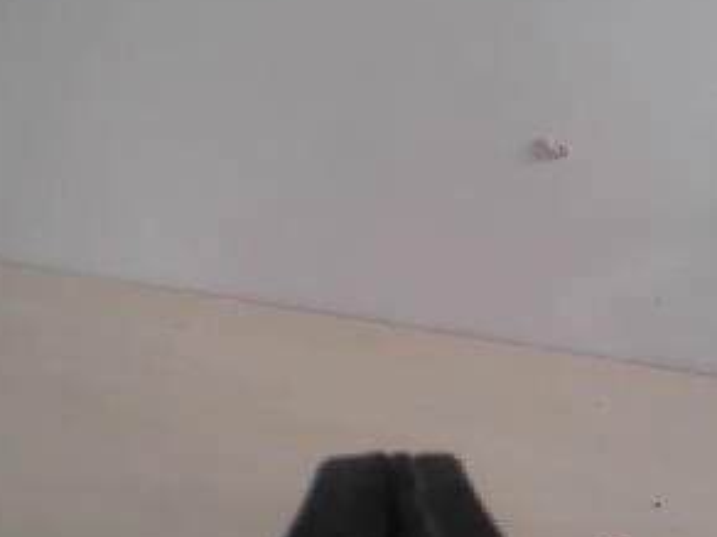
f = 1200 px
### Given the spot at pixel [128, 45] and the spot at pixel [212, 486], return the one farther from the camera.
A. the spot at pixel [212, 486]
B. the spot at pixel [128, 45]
B

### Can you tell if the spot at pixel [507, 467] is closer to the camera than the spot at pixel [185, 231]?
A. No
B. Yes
B

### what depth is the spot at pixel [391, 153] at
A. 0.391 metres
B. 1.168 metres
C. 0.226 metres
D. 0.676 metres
D

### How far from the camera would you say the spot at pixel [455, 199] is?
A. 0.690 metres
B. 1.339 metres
A

